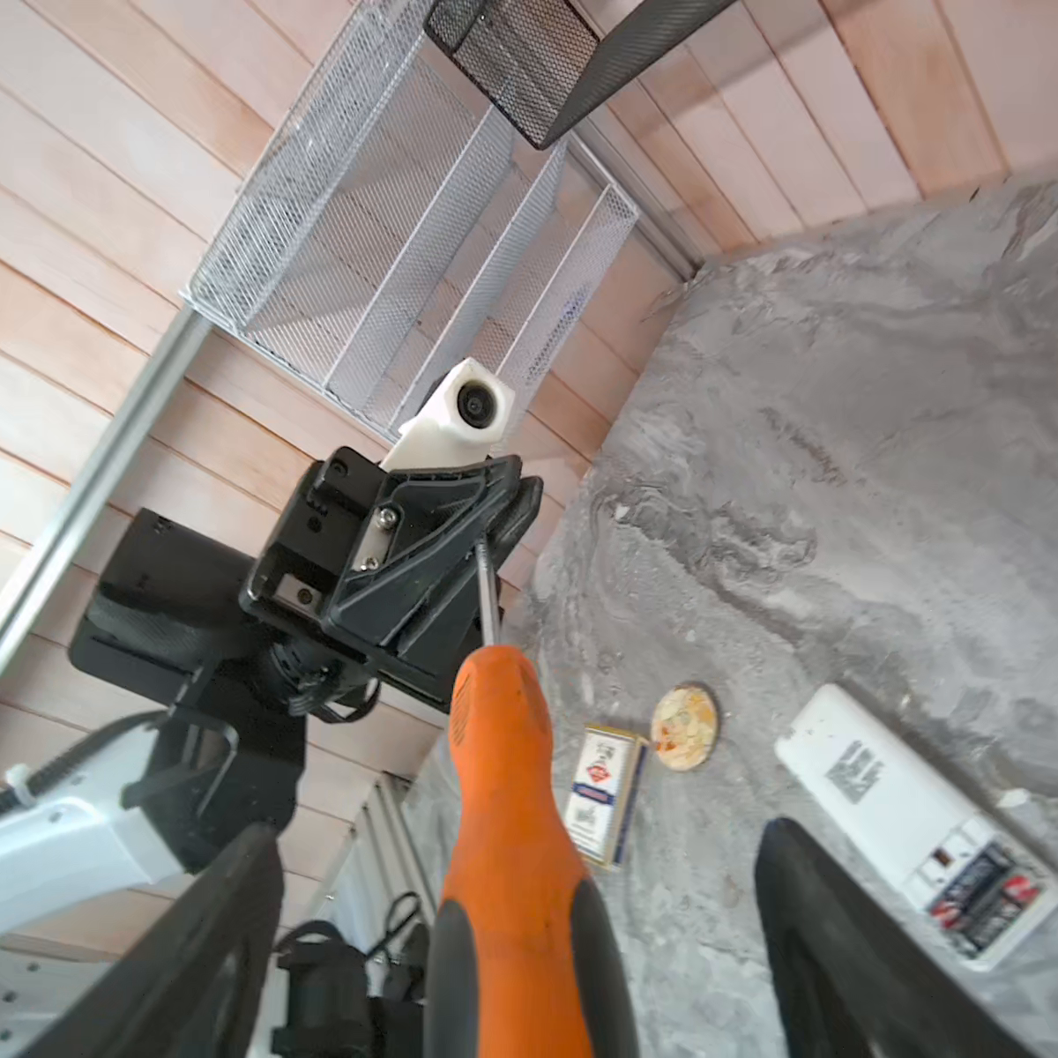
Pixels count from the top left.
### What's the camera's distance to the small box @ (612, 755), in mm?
450 mm

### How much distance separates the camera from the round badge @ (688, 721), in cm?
43 cm

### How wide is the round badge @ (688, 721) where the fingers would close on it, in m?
0.05 m

